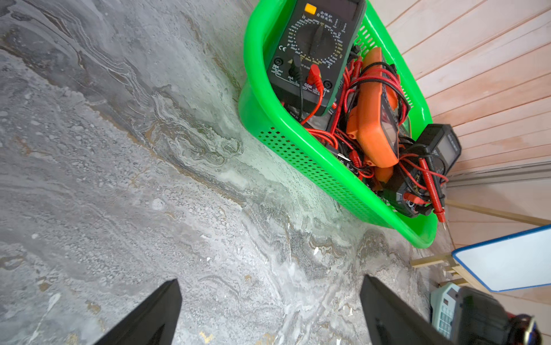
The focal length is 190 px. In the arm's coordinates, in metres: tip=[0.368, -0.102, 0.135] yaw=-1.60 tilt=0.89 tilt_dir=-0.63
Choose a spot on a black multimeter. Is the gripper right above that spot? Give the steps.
Black multimeter: pixel (318, 36)
Going straight down, the gripper lands at: (200, 255)
Error right in the image ≈ 0.077 m
Error up in the image ≈ 0.208 m
Image right, in the arm's axes = (cos(yaw), sin(yaw)) = (cos(-1.60), sin(-1.60)) = (-0.029, -1.000)
Image up, in the arm's axes = (-sin(yaw), cos(yaw)) = (1.000, -0.029)
Move = error right × image right + error up × image up = 0.077 × (-0.029, -1.000) + 0.208 × (1.000, -0.029) = (0.206, -0.083) m
Target = tip + move = (0.368, -0.102) + (0.206, -0.083) = (0.574, -0.185) m
Distance to move = √(0.206² + (-0.083)²) = 0.222 m
Lined up (within 0.02 m)? 0.222 ≥ 0.02, so no
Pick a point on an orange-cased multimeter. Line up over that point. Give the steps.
Orange-cased multimeter: pixel (372, 127)
Going straight down, the gripper lands at: (200, 255)
Error right in the image ≈ 0.153 m
Error up in the image ≈ 0.130 m
Image right, in the arm's axes = (cos(yaw), sin(yaw)) = (cos(-1.60), sin(-1.60)) = (-0.029, -1.000)
Image up, in the arm's axes = (-sin(yaw), cos(yaw)) = (1.000, -0.029)
Move = error right × image right + error up × image up = 0.153 × (-0.029, -1.000) + 0.130 × (1.000, -0.029) = (0.126, -0.157) m
Target = tip + move = (0.368, -0.102) + (0.126, -0.157) = (0.494, -0.259) m
Distance to move = √(0.126² + (-0.157)²) = 0.201 m
Lined up before moving (within 0.02 m)? 0.201 ≥ 0.02, so no
